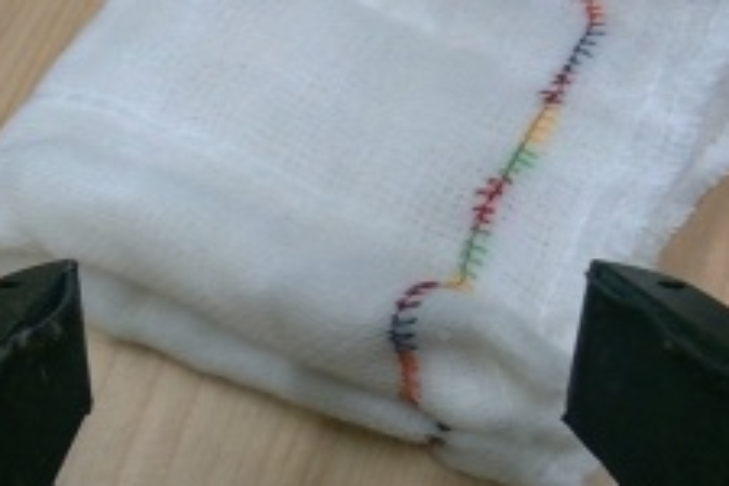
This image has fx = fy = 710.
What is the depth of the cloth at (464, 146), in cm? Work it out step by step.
Actual size ≈ 12.5 cm
Edge pixels: (106, 7), (670, 227)
Apparent size = √((670 - 106)² + (227 - 7)²) = 605 px
Depth = focal length × actual size / apparent size = 710 × 12.5 / 605 = 14.7 cm
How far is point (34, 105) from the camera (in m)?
0.147
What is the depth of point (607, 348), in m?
0.089
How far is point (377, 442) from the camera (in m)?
0.139
